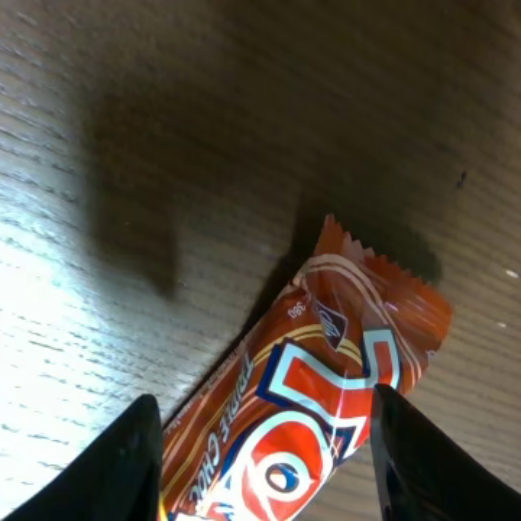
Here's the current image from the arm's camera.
> Tool tip moves 1in along its heading. Still short of the wrapper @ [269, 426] afterwards?
[A] No [B] Yes
[A]
